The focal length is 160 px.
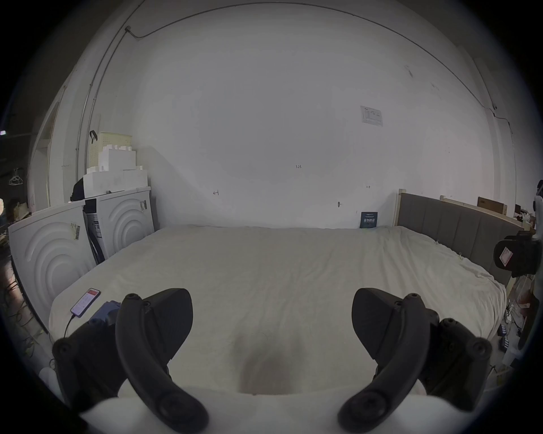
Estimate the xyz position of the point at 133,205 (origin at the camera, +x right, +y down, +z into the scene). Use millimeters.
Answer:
(-1026, -92, 903)

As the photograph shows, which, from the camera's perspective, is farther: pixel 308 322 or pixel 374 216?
pixel 374 216

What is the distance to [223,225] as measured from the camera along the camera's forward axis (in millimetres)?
1269

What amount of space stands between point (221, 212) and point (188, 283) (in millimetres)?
802

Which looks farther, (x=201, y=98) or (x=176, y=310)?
(x=201, y=98)

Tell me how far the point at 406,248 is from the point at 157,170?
76.82 inches

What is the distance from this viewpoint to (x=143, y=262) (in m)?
0.584

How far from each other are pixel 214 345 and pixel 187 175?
123.9 centimetres

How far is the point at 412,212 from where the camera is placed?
0.935 metres

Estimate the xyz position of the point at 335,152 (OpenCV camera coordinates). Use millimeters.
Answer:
(494, -507, 1127)

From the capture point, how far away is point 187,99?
102.3 centimetres

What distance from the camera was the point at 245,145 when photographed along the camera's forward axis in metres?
1.130

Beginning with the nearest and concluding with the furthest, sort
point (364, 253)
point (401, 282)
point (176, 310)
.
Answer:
point (176, 310) < point (401, 282) < point (364, 253)

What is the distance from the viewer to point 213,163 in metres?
1.161

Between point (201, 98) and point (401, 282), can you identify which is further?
point (201, 98)

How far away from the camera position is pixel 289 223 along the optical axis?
125.6 centimetres

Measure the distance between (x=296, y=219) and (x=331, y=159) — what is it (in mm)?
544

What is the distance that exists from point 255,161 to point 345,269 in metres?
0.946

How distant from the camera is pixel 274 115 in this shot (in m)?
1.071

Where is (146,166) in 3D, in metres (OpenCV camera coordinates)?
(-1.172, -0.479, 1.158)

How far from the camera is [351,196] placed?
3.940ft

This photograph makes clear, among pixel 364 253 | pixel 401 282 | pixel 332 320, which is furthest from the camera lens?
pixel 364 253

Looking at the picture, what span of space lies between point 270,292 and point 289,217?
81.0 centimetres
